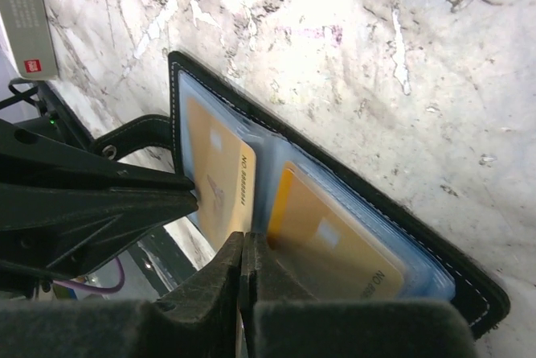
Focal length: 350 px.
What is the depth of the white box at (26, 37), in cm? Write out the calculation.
Actual size ≈ 4.4 cm
Edge pixels: (0, 43), (49, 33)
Apparent size = √((49 - 0)² + (43 - 33)²) = 50 px
Distance = focal length · actual size / apparent size = 350 · 4.4 / 50 = 30.8 cm
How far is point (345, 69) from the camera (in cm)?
9.9
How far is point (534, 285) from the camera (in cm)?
8.2
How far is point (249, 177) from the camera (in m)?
0.14
